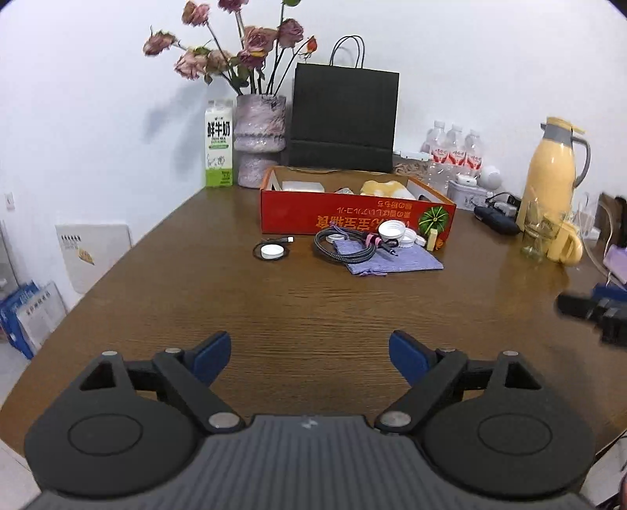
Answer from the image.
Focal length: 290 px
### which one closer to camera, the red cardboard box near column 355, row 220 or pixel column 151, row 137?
the red cardboard box near column 355, row 220

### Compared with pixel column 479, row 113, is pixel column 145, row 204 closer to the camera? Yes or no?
no

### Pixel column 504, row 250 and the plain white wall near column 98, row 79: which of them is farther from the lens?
the plain white wall near column 98, row 79

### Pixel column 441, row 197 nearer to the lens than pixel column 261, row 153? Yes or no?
yes

